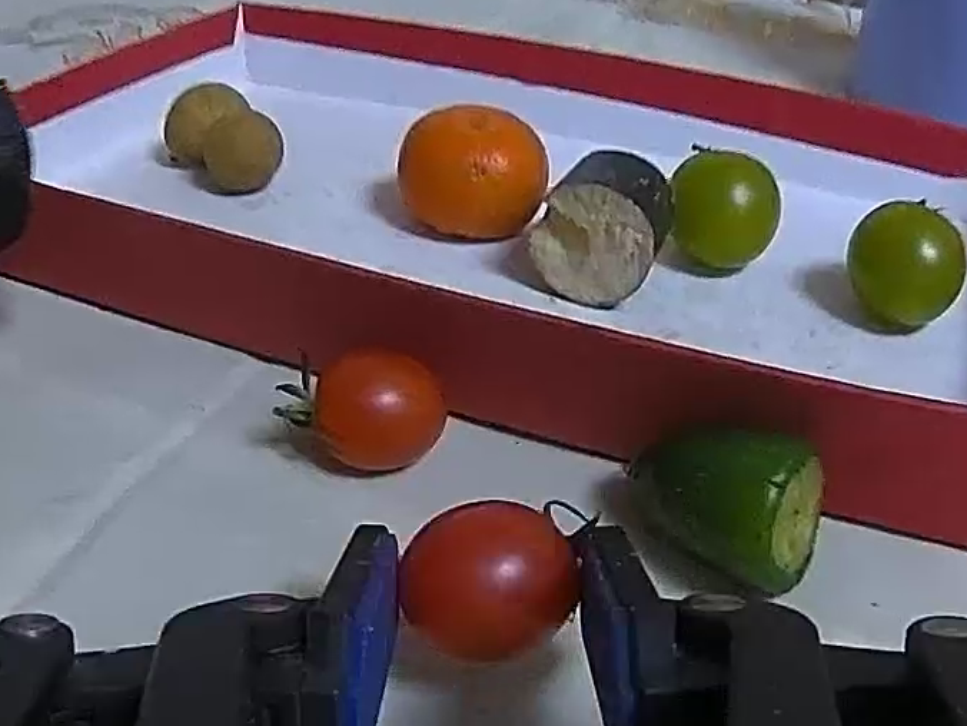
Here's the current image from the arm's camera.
grip width for the cut green fruit near (x=733, y=496) = 3.5 cm.
the cut green fruit near (x=733, y=496) distance from lens = 18.6 cm.
range to the orange near (x=471, y=166) = 30.6 cm.
